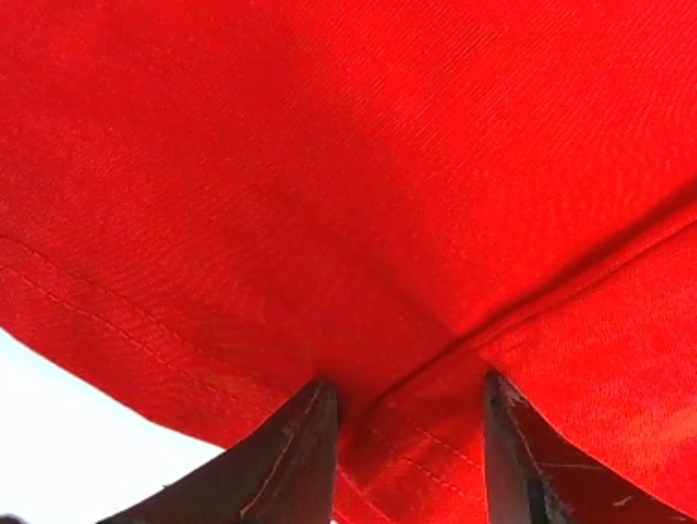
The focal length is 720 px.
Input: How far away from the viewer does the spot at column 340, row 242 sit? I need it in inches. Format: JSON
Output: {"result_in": 5.1}
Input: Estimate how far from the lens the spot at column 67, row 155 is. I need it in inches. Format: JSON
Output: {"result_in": 4.9}
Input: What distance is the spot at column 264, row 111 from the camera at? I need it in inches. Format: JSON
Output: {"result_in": 4.6}
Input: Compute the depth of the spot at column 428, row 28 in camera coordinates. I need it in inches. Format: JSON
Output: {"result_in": 4.3}
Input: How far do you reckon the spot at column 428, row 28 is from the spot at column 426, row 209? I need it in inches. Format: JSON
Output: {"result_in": 1.2}
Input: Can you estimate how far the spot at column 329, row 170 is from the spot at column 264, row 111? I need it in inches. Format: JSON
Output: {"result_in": 0.5}
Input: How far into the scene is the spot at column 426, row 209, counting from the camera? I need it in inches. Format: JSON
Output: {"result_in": 4.8}
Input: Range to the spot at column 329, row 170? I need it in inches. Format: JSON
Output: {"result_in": 4.8}
